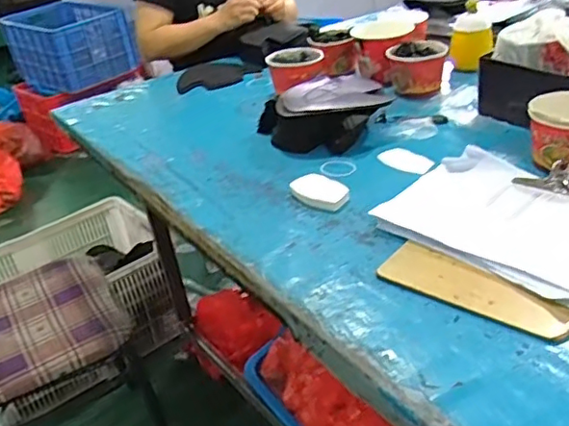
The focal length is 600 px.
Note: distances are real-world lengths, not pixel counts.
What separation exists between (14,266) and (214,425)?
2.683 feet

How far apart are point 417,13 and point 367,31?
0.198m

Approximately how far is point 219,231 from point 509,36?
57.8 cm

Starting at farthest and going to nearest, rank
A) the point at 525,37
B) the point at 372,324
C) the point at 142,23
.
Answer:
the point at 142,23, the point at 525,37, the point at 372,324

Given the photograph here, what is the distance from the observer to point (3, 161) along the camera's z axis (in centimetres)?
257.5

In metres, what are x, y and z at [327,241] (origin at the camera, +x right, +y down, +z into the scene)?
(0.058, 0.039, 0.794)

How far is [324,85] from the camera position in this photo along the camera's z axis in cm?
111.0

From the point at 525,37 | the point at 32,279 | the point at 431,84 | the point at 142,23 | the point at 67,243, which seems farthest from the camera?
the point at 67,243

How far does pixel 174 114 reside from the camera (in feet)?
4.219

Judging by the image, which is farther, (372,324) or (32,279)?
(32,279)

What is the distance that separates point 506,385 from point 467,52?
85.9 cm

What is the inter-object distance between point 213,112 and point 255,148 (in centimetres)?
25.7

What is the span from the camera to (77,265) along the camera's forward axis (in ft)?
4.430

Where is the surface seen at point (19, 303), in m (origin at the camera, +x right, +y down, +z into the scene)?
(-0.546, 0.187, 1.255)

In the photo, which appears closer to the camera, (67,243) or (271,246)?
(271,246)

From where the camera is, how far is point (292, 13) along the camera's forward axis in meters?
1.598

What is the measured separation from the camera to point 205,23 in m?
1.511

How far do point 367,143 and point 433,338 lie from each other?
0.479m

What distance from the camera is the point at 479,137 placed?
3.485 ft

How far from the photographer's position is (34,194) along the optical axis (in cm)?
269.6

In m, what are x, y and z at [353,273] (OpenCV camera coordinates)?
(0.084, 0.073, 0.717)

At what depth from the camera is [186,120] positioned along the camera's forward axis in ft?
4.102

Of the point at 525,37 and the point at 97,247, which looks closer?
the point at 525,37
